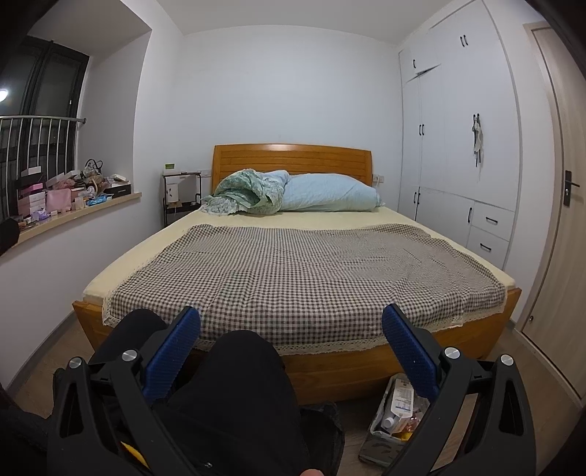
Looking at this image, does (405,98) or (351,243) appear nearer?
(351,243)

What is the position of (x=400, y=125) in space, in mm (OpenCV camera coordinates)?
(1316, -1430, 2208)

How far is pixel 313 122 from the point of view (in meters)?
2.184

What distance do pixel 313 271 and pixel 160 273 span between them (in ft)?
1.637

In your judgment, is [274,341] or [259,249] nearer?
[274,341]

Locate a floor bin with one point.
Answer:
[374,452]

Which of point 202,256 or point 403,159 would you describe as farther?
point 403,159

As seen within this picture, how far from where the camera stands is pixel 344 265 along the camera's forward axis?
0.768 m

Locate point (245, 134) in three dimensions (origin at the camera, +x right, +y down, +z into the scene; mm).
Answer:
(-482, -1163, 2175)

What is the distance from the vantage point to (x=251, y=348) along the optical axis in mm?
370

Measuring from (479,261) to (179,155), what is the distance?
274.3 cm

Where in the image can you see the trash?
(397,406)

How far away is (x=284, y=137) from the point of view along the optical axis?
221.7cm

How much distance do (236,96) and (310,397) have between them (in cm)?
262.5

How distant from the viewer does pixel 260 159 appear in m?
2.205

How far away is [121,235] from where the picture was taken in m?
1.464

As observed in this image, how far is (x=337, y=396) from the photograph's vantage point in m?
0.618

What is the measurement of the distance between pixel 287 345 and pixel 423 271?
561 mm

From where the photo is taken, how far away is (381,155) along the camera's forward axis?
232.7cm
